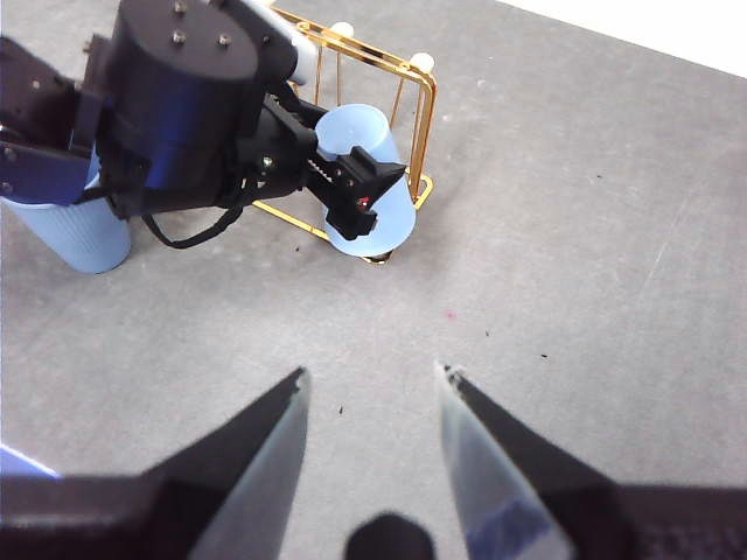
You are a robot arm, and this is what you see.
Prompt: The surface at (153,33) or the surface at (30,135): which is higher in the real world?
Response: The surface at (153,33)

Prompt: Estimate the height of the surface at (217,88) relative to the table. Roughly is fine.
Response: Approx. 256 millimetres

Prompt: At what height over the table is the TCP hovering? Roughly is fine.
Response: Approx. 289 millimetres

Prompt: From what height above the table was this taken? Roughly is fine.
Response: Approx. 415 millimetres

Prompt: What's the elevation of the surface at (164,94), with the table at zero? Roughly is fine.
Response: Approx. 258 millimetres

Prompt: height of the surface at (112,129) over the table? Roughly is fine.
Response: Approx. 237 millimetres

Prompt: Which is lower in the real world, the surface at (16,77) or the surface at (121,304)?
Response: The surface at (121,304)

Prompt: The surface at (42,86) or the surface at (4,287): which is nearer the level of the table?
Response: The surface at (4,287)

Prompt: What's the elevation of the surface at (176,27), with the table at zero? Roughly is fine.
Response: Approx. 274 millimetres

